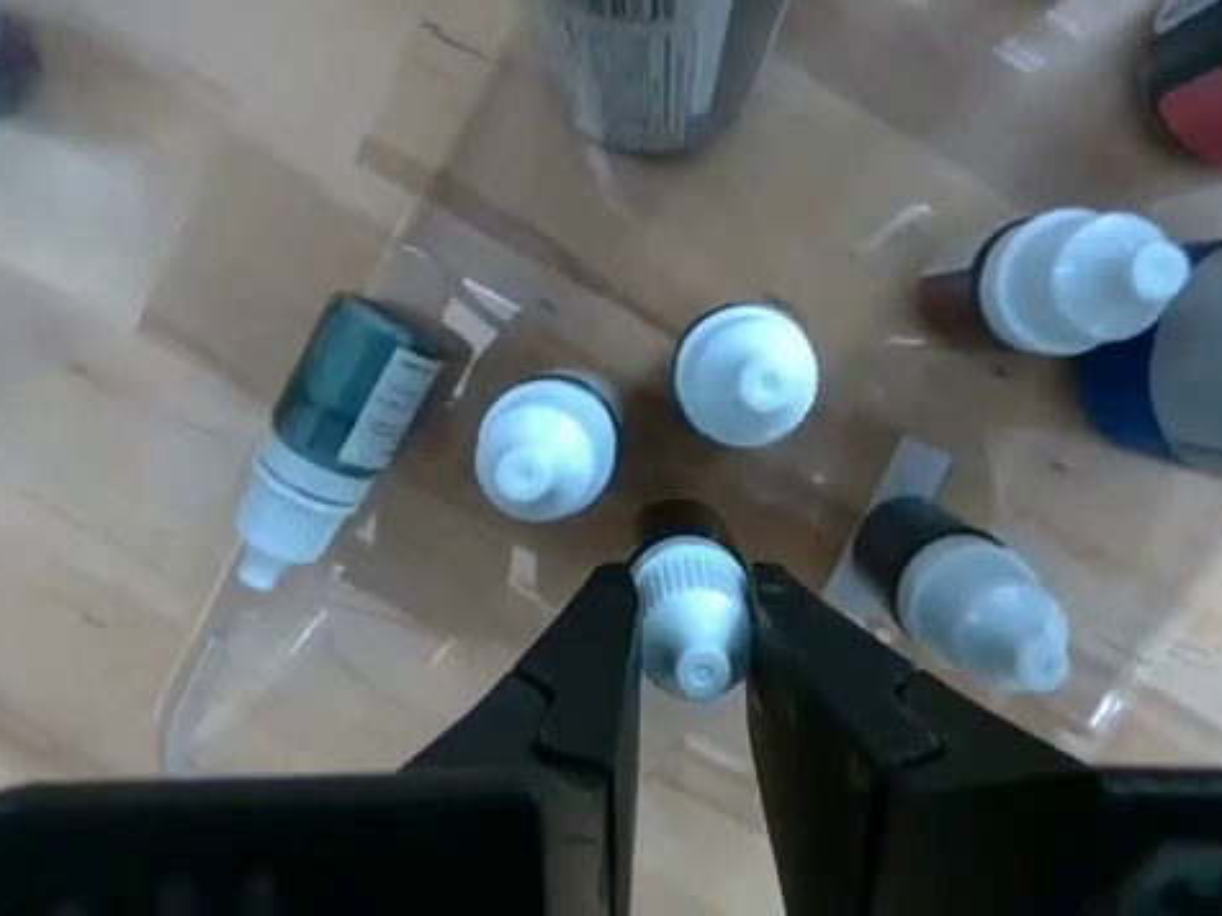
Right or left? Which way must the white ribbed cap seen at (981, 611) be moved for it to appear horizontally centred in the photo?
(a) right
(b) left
b
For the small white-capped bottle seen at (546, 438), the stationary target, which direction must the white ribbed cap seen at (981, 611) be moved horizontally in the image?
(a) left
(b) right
a
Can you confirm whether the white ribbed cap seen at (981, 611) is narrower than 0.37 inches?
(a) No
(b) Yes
a
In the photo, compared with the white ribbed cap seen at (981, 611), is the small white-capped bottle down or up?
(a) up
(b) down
a
